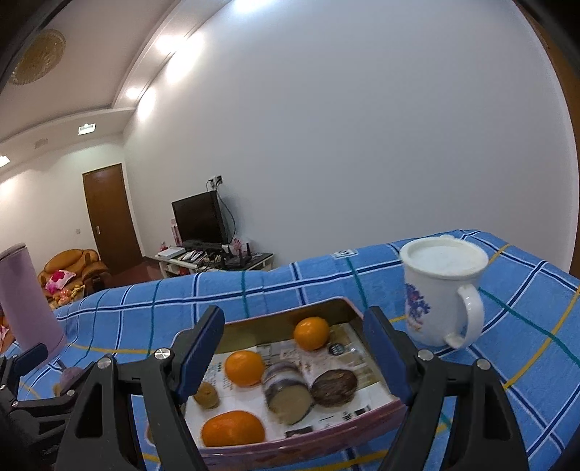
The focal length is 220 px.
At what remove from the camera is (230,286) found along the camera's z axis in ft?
1.007

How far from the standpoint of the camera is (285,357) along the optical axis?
0.744 feet

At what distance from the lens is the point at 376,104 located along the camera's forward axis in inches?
35.03

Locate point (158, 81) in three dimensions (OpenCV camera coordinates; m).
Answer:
(-1.766, -2.224, 1.889)

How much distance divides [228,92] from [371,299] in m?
1.802

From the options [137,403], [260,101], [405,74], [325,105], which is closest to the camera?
[137,403]

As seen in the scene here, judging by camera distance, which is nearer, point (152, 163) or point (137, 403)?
point (137, 403)

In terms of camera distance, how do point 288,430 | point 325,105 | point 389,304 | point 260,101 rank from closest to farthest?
point 288,430, point 389,304, point 325,105, point 260,101

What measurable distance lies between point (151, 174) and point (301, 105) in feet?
8.217

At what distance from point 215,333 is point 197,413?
14.9 centimetres

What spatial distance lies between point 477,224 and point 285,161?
3.817ft

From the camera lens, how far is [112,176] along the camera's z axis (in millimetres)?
3096

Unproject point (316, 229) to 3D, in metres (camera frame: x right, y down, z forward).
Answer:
(0.149, -0.128, 1.370)

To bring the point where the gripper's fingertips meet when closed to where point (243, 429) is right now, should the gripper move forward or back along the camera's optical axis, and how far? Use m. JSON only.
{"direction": "back", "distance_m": 0.019}

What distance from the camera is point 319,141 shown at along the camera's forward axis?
1154 millimetres

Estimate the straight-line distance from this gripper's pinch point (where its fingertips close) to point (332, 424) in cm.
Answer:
10.9

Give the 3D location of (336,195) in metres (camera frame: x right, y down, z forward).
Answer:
(0.248, -0.309, 1.215)

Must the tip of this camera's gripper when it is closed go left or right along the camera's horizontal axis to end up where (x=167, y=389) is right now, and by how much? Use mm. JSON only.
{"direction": "left", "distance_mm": 40}

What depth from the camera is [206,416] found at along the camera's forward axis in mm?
155

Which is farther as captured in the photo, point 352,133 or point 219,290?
point 352,133

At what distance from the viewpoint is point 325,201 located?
126.9cm

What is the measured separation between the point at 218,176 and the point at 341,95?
46.42 inches

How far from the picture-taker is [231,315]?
0.285m

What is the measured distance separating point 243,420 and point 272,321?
12.9 cm

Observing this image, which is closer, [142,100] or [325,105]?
[325,105]

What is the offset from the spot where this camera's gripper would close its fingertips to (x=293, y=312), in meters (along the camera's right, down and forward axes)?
(0.000, 0.034, 0.113)

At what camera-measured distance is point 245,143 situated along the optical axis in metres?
1.460
